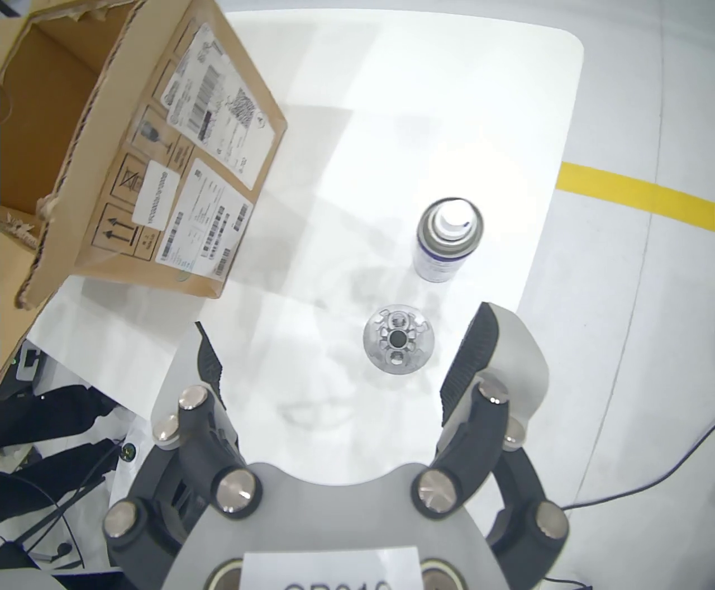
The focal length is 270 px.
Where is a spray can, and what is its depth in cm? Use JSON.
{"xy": [450, 228], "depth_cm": 16.7}
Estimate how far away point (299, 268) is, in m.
0.32
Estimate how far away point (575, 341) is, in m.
0.74
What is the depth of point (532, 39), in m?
0.27
